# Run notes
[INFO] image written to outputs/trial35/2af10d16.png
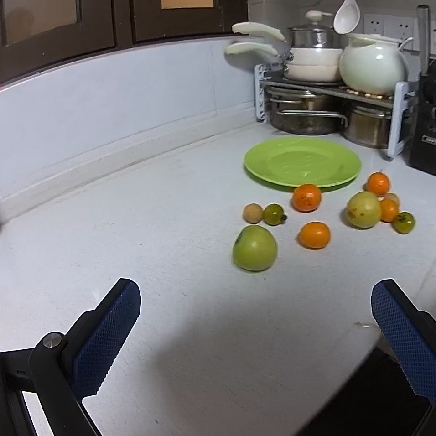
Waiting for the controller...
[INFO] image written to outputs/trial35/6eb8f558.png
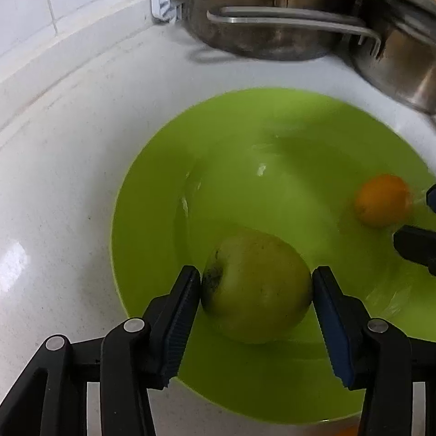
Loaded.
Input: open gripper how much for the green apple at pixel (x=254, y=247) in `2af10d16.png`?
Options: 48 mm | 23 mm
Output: 48 mm
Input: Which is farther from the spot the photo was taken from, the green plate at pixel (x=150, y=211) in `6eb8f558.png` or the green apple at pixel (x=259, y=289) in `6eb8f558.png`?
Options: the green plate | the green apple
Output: the green plate
